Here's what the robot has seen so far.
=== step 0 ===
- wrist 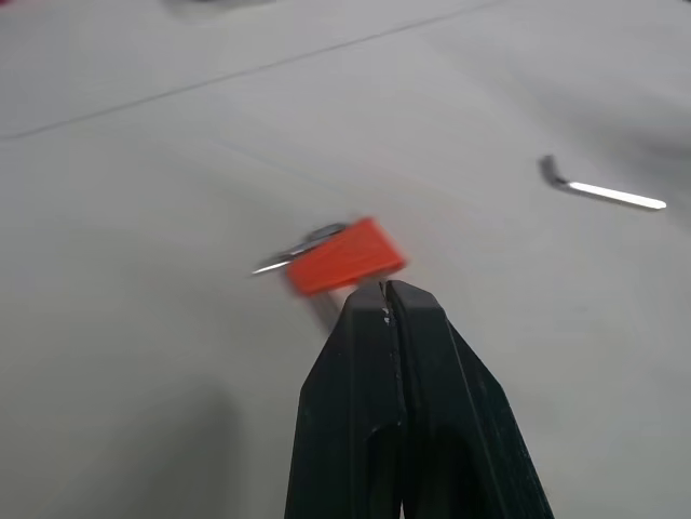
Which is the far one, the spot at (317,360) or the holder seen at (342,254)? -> The holder seen at (342,254)
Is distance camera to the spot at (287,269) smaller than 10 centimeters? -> Nope
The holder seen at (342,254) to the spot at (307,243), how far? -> About 1.9 centimeters
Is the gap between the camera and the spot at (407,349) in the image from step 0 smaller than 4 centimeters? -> Nope
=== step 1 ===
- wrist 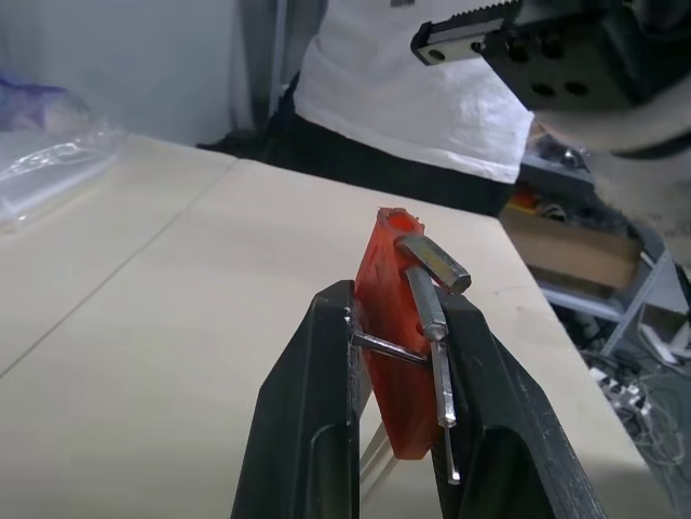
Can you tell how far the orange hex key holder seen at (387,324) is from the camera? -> About 8.4 centimeters
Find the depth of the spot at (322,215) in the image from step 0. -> About 20.9 centimeters
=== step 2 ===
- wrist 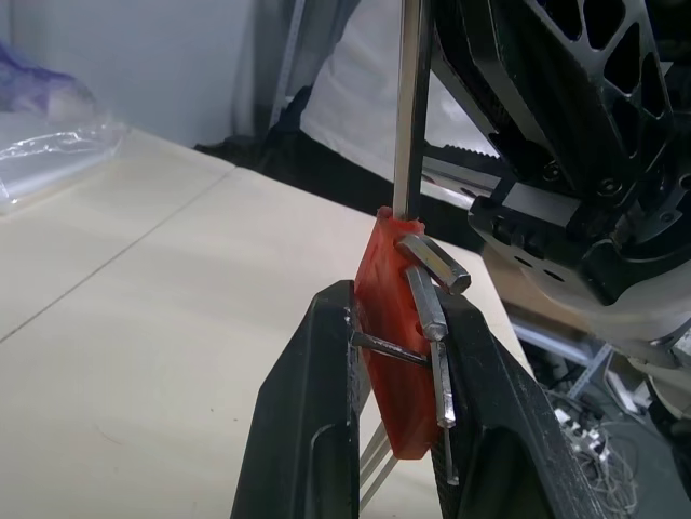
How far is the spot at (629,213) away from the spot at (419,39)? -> About 6.1 centimeters
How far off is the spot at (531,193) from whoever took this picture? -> About 10.4 centimeters
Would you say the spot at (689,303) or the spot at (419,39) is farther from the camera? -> The spot at (689,303)
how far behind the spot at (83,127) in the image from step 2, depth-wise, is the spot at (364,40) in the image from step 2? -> About 20.1 centimeters
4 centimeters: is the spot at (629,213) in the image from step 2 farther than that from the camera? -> Yep
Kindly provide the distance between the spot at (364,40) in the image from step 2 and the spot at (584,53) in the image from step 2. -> About 63.0 centimeters
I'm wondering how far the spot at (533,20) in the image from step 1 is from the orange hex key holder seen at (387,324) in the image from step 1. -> About 8.9 centimeters
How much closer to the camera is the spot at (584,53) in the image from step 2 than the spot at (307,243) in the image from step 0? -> 12.5 centimeters
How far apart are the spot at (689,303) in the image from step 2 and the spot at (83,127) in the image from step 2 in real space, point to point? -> About 49.6 centimeters
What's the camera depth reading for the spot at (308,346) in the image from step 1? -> About 6.8 centimeters
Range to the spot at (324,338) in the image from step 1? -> About 6.9 centimeters
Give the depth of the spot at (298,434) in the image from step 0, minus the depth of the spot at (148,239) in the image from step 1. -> -30.9 centimeters
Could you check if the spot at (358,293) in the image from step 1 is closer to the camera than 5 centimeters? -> Nope
